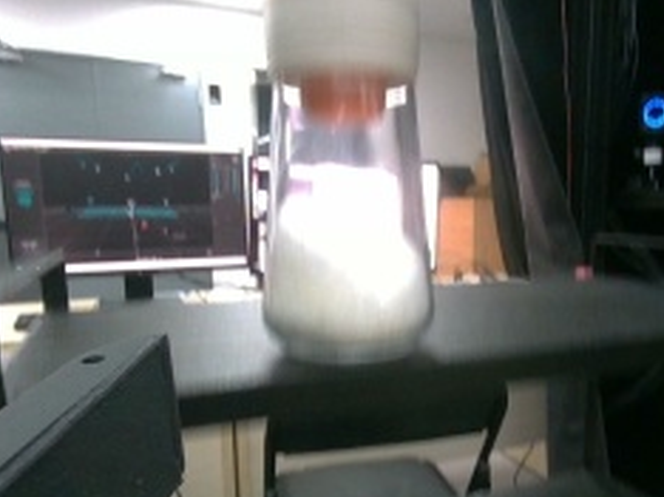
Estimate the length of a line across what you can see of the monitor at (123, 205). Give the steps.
True size ≈ 34.0 cm
Edges: (121, 271), (125, 143)
Size in pixels = √((125 - 121)² + (271 - 143)²) = 128 px
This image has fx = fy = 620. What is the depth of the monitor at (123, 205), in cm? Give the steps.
Depth = focal length × true size / size in pixels = 620 × 34.0 / 128 = 164.7 cm
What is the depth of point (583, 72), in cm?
149.1
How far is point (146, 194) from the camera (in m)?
1.673
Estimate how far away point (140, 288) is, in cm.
176.0
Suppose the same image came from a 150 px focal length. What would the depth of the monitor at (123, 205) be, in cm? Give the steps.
Depth = focal length × true size / size in pixels = 150 × 34.0 / 128 = 39.8 cm
